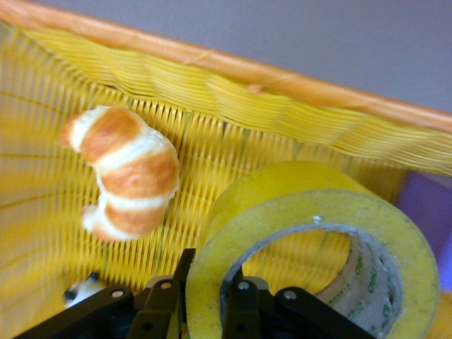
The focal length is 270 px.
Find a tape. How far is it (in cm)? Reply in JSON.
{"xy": [382, 282], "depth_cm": 13.2}
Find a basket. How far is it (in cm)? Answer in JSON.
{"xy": [236, 116], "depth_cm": 19.9}
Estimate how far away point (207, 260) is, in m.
0.116
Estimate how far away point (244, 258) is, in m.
0.115
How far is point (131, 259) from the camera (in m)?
0.245
